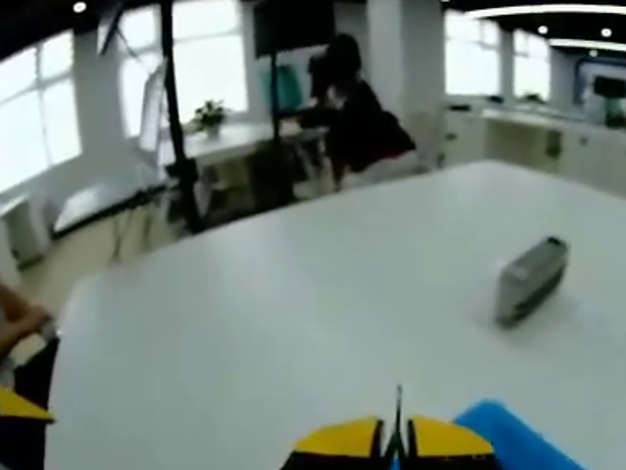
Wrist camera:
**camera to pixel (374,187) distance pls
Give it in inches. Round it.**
31 in

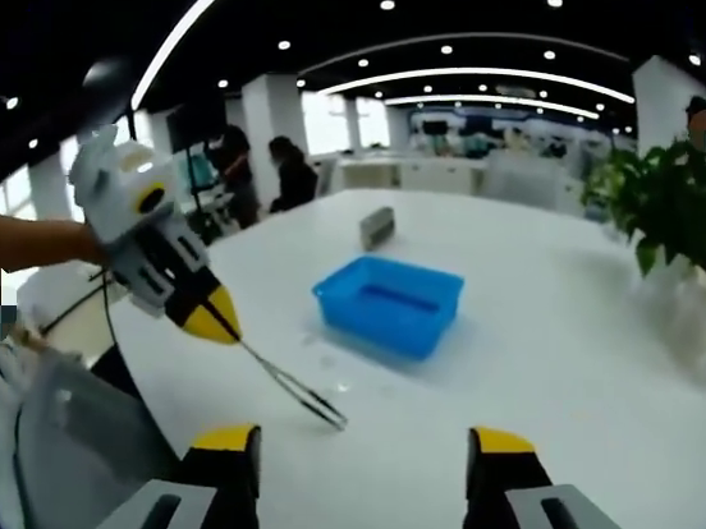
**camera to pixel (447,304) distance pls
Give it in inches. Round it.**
11 in

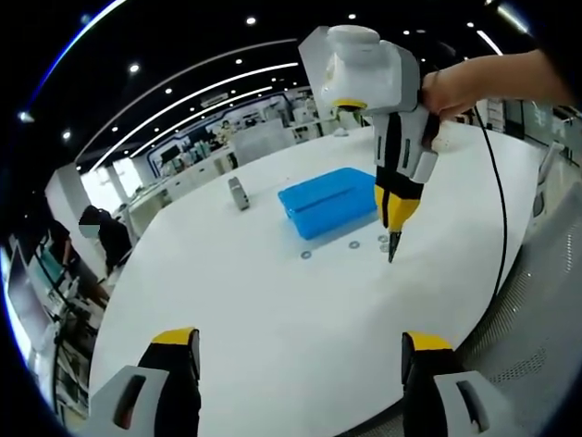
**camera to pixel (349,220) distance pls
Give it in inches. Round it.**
13 in

